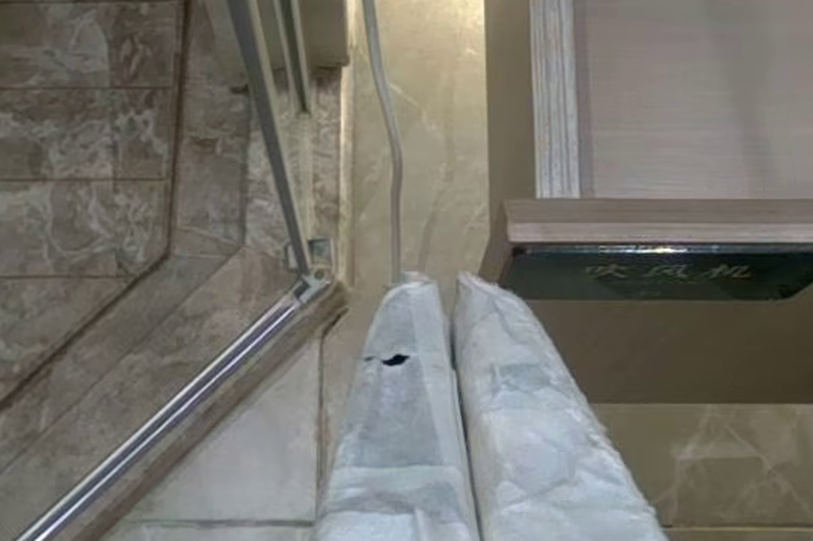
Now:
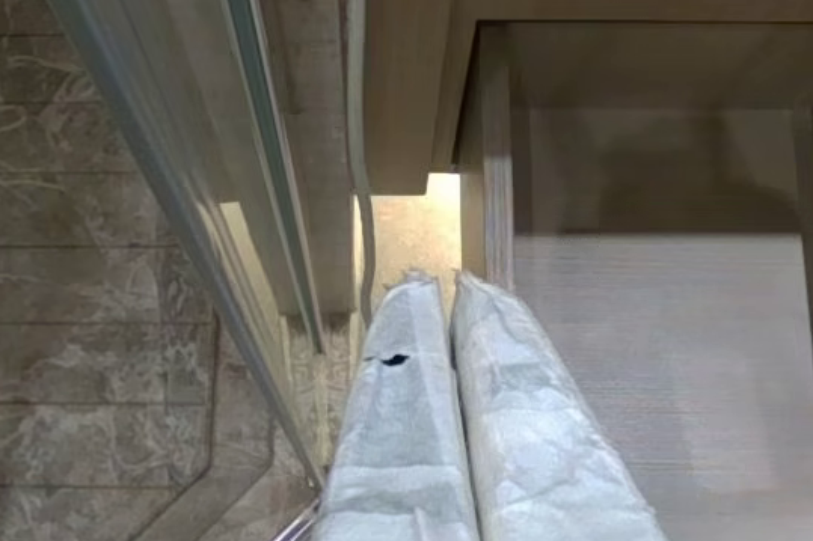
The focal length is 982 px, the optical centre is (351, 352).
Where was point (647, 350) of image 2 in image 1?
[731, 7]
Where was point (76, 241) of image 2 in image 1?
out of view
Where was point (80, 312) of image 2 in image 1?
[13, 76]
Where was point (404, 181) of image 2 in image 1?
out of view
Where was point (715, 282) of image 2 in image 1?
out of view
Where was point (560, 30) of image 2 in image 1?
out of view
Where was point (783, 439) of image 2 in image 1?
out of view
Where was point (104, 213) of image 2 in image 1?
out of view
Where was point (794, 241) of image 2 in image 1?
out of view
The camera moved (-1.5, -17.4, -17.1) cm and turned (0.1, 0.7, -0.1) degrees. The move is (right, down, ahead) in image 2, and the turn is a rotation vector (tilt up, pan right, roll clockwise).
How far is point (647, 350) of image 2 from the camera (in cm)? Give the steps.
Same point in image 1: (731, 7)
Lens distortion: small
Without the rotation = (731, 7) rotated by (-0.1, -0.7, 0.1) degrees = (718, 11)
Disparity in y = 11 - 350 = -339 px
Pixels from centre = 11 - 352 = -341 px
Depth = (focal length * move down - pixels from centre * move ahead) / disparity = (982 * (-17.4) - (-341) * (-17.1)) / (-339) = (-17086.8 - 5831.1) / (-339) = -22917.9 / (-339) = 67.6 cm
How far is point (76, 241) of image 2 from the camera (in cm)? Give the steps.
Same point in image 1: out of view, so can't triangulate
Estimated depth: about 94.6 cm
